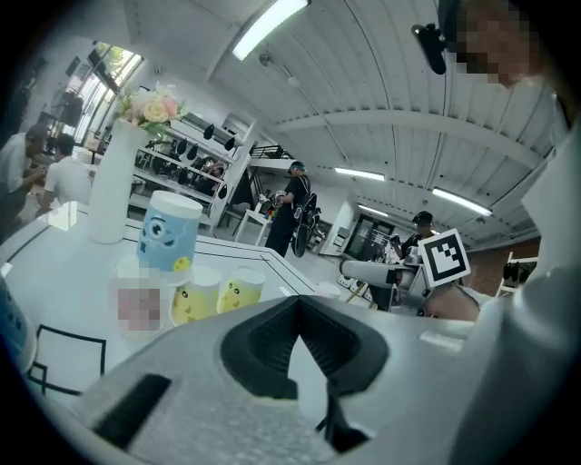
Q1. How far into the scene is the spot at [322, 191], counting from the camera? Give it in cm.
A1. 520.2

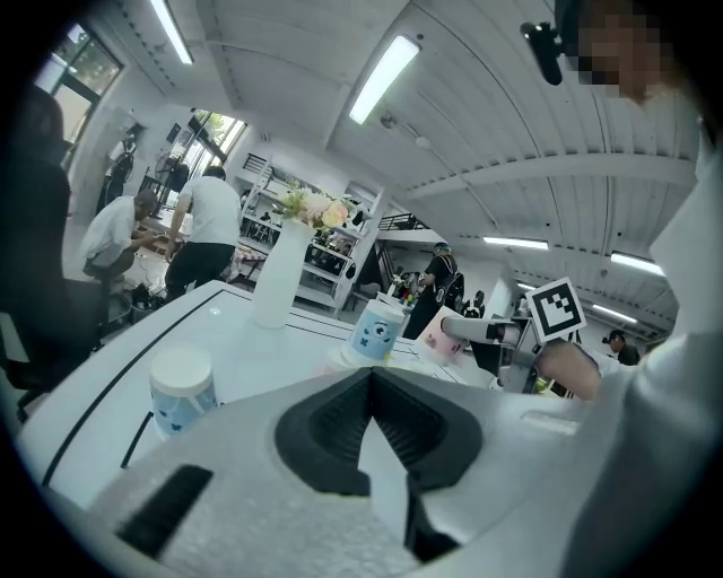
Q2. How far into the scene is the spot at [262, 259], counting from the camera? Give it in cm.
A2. 172.7

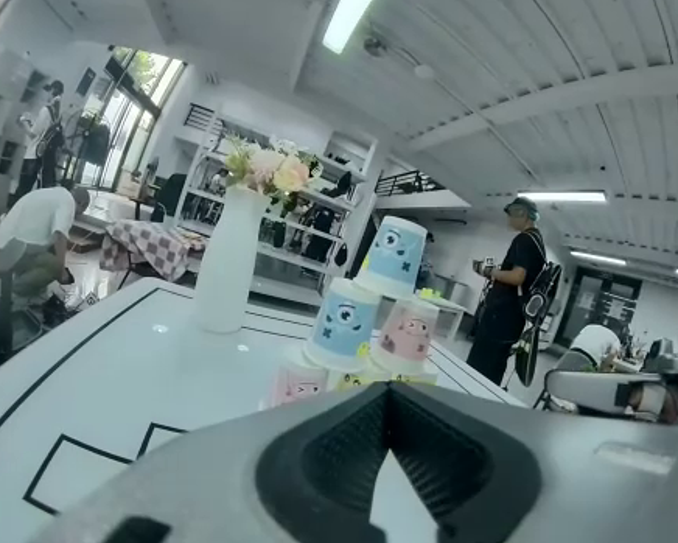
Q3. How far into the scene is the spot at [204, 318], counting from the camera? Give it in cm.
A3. 37.1

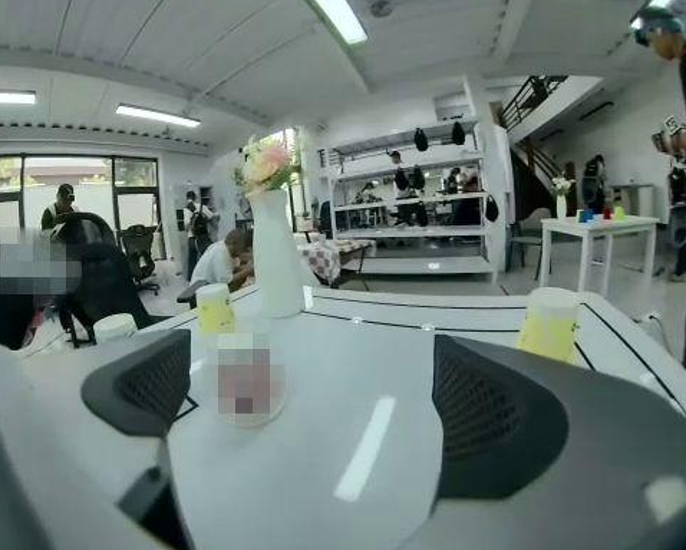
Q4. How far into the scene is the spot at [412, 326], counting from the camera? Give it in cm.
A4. 34.3

